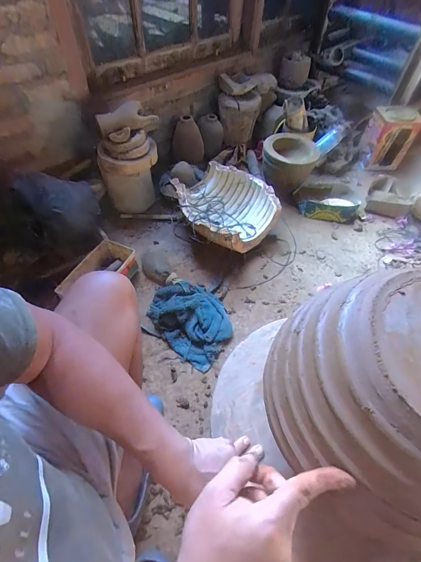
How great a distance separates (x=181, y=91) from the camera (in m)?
1.241

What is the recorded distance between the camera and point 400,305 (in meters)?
0.276

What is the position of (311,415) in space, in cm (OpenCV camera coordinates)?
(9.9, 13.2, 29.3)

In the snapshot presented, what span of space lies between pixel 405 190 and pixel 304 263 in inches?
23.05

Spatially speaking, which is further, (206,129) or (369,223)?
(206,129)

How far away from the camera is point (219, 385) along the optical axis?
0.546 metres

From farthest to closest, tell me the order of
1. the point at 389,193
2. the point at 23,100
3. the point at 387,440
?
1. the point at 389,193
2. the point at 23,100
3. the point at 387,440

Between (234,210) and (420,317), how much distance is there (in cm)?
91.8

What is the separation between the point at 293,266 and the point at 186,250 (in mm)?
383

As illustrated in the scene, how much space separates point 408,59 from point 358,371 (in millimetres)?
1473

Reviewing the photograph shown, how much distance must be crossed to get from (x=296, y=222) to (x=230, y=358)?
0.742m

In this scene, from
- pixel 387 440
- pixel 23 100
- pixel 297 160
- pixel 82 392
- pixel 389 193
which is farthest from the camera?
pixel 389 193

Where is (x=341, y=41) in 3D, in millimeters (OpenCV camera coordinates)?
(607, -1111, 1393)

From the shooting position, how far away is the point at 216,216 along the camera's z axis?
1130mm

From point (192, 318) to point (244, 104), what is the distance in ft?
3.118

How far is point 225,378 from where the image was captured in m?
0.550

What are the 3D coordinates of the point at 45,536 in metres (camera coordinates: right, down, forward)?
(-0.131, 0.202, 0.238)

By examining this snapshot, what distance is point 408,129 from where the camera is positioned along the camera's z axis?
122.5 cm

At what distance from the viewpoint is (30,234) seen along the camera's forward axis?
932 mm

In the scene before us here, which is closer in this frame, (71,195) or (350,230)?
(71,195)

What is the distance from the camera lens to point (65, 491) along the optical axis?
30.1 centimetres

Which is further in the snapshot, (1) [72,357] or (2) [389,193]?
(2) [389,193]

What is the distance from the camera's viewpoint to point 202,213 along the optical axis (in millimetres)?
1034
